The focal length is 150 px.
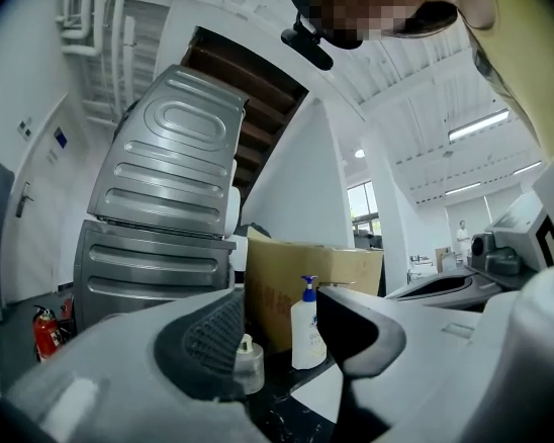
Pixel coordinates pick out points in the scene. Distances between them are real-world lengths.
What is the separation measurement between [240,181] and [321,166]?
1153mm

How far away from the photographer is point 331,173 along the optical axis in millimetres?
1162

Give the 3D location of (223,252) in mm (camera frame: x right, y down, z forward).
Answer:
(-192, 113, 534)

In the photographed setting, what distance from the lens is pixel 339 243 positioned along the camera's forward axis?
1029mm

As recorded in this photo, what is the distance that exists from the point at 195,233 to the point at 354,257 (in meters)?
0.579

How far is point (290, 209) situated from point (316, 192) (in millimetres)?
340

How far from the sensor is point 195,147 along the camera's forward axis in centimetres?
52.3

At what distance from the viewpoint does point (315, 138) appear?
134.7cm

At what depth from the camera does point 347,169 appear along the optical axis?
575.6 cm

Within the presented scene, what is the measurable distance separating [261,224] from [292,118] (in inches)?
52.37

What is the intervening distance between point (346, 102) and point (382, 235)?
4.951 feet

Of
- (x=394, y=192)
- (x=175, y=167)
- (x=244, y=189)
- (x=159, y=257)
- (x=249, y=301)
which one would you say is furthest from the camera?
(x=244, y=189)

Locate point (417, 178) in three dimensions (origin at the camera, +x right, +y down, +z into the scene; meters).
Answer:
(3.627, -1.092, 3.027)

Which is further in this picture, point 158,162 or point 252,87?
point 252,87

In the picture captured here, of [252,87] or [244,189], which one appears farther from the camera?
[244,189]

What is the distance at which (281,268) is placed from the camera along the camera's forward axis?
58.3 centimetres

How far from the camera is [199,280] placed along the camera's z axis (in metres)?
0.463

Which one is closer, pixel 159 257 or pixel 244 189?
pixel 159 257

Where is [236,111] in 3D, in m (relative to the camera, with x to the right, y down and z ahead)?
(-0.213, -0.563, 0.667)

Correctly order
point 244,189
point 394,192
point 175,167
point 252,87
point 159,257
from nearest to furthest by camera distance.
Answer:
point 159,257 → point 175,167 → point 252,87 → point 394,192 → point 244,189

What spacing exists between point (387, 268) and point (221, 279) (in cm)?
165.7

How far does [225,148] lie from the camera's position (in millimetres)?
606

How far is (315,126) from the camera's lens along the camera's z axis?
135.8 centimetres
